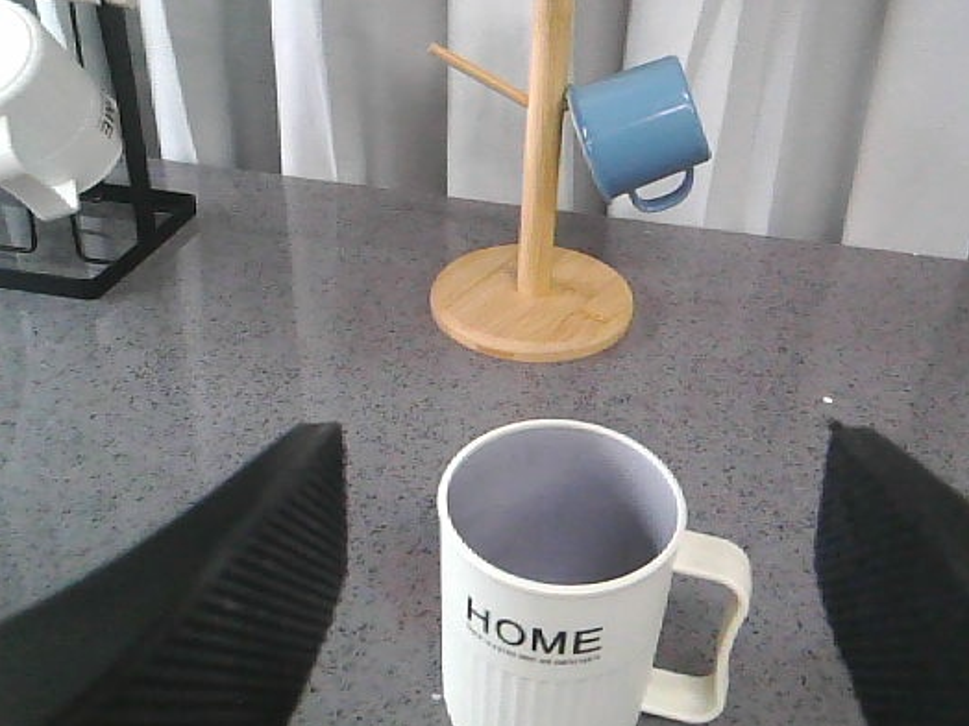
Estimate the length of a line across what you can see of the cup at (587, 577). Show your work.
Actual size ≈ 10.3 cm
Edge pixels: (441, 577), (751, 577)
Size in pixels = 751 − 441 = 310 px
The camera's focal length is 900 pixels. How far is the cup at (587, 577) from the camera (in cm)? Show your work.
Distance from the camera = focal length × actual size / size in pixels = 900 × 10.3 / 310 = 29.9 cm
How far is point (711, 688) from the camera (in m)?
0.338
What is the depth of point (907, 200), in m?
0.692
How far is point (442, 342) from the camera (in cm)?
55.1
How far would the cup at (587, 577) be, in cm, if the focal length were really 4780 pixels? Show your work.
Distance from the camera = focal length × actual size / size in pixels = 4780 × 10.3 / 310 = 158.8 cm
